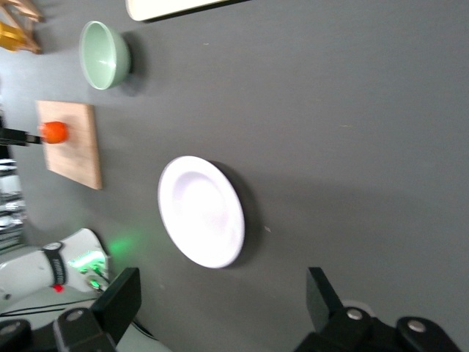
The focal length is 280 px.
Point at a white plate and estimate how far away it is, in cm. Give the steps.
Location: (201, 212)
Edge pixels: (175, 159), (227, 264)
Size in pixels = sqrt((227 - 175)^2 + (264 - 159)^2) = 117 px
Physical size: about 21.9 cm
Distance = focal length * physical size / size in pixels = 280 * 21.9 / 117 = 52.4 cm
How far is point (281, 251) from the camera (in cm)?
48.1
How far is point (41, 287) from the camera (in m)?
0.780
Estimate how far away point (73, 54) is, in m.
0.753
